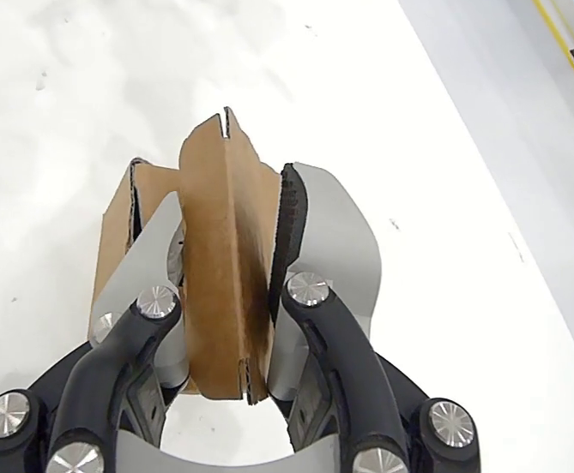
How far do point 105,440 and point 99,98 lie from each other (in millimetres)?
221

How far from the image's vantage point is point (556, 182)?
179.0 cm

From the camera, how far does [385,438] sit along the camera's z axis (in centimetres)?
6.6

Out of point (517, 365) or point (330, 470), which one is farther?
point (517, 365)

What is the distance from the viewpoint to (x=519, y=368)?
1.176ft

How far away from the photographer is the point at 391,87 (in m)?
0.36

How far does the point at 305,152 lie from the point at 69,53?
16.8 cm

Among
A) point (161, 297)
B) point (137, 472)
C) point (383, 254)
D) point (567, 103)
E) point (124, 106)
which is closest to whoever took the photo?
point (137, 472)

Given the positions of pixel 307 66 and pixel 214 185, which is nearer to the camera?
pixel 214 185

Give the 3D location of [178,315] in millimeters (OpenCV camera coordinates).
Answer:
(-24, 17, 85)

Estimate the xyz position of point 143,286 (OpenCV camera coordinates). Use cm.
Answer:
(-3.4, 1.3, 9.1)

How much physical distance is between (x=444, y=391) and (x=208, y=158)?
26.7 cm

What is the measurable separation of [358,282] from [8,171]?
19.5 cm

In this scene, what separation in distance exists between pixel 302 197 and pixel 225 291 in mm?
31

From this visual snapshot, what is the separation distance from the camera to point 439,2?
5.578 ft

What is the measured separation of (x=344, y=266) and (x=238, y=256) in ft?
0.09

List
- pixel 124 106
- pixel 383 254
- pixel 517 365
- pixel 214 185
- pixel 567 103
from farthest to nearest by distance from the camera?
pixel 567 103, pixel 517 365, pixel 383 254, pixel 124 106, pixel 214 185

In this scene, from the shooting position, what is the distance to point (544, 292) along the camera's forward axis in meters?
0.40

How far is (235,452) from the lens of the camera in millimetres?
226

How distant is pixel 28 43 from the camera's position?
21.5cm

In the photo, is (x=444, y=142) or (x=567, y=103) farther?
(x=567, y=103)

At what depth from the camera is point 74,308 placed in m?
0.20

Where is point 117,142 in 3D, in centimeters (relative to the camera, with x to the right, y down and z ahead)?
(-10.5, -5.2, 22.9)
